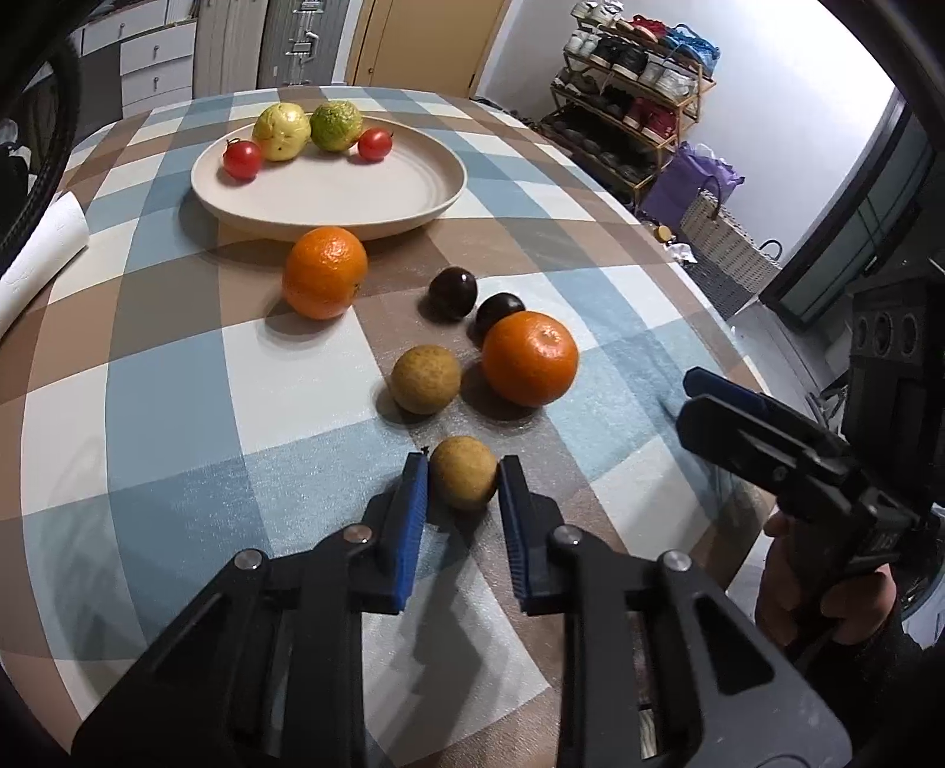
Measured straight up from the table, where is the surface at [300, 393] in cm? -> Measured up from the table, the surface at [300, 393] is at 0.0 centimeters.
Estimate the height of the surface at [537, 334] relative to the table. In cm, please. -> The surface at [537, 334] is 3.5 centimeters above the table.
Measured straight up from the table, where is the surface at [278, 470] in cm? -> The surface at [278, 470] is 0.0 centimeters above the table.
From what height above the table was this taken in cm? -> The lens's height over the table is 13.2 centimeters.
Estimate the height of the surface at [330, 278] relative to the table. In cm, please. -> The surface at [330, 278] is 3.1 centimeters above the table.
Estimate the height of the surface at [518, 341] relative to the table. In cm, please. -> Measured up from the table, the surface at [518, 341] is at 3.3 centimeters.
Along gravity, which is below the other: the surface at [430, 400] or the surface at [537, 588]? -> Of the surface at [430, 400] and the surface at [537, 588], the surface at [430, 400] is lower.
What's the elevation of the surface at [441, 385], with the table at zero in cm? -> The surface at [441, 385] is 2.2 centimeters above the table.
